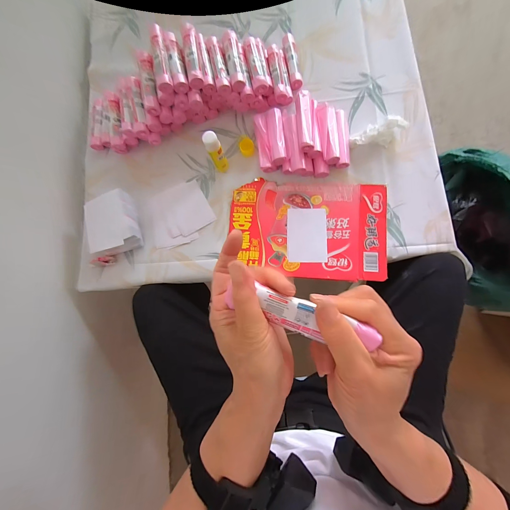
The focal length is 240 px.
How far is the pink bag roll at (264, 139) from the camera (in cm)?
52.9
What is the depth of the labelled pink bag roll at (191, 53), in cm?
47.1
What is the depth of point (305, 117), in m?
0.471
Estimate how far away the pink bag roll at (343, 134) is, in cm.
51.5
